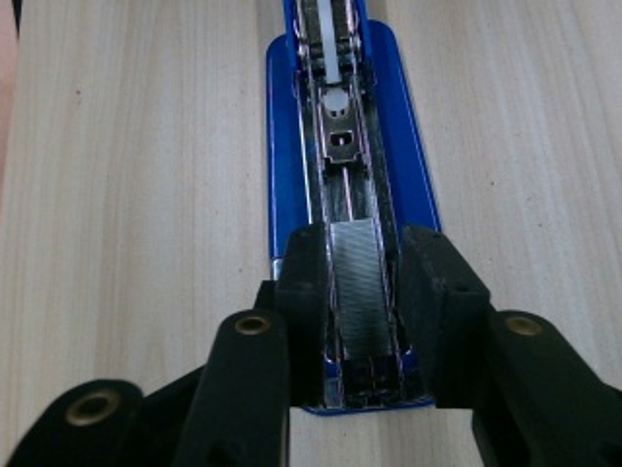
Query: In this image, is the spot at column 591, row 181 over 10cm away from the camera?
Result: Yes.
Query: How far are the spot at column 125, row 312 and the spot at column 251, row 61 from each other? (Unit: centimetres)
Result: The distance separating the spot at column 125, row 312 and the spot at column 251, row 61 is roughly 10.6cm.
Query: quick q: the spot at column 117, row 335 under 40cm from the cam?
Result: Yes.
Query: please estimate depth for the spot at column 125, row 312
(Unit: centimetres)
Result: The spot at column 125, row 312 lies at roughly 15.2cm from the camera.
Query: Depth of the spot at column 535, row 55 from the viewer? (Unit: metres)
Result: The spot at column 535, row 55 appears at a camera distance of 0.152m.
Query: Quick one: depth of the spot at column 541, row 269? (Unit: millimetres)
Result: The distance between the lens and the spot at column 541, row 269 is 136mm.
